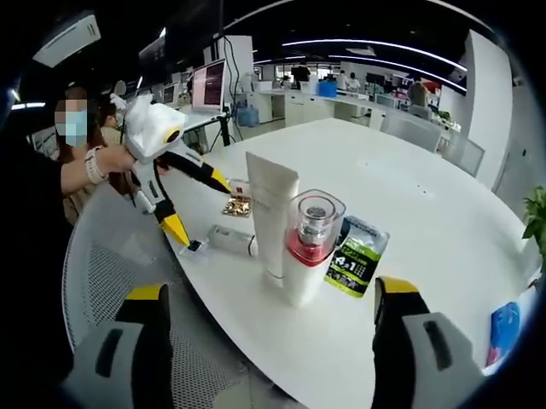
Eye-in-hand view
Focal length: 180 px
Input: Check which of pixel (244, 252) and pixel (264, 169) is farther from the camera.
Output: pixel (244, 252)
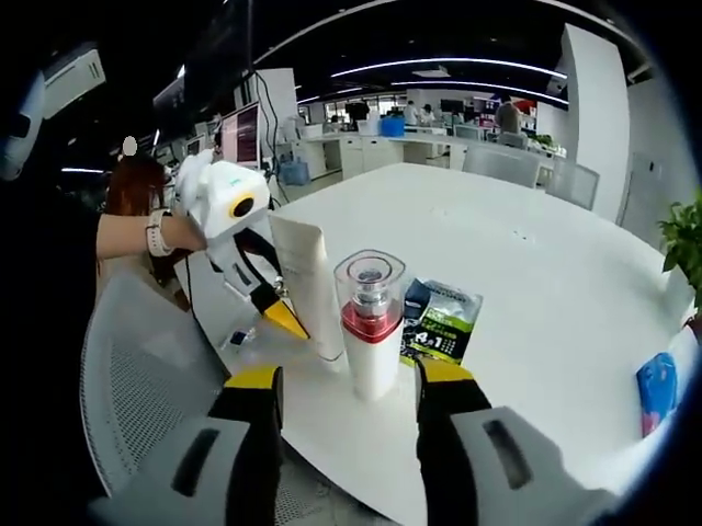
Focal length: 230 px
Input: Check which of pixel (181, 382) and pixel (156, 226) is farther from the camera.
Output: pixel (181, 382)
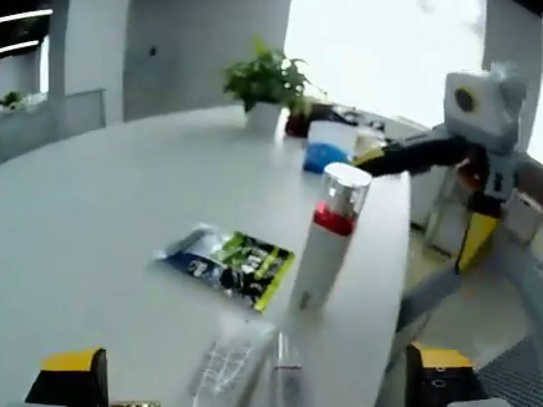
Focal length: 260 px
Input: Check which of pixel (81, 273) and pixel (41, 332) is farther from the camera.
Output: pixel (81, 273)
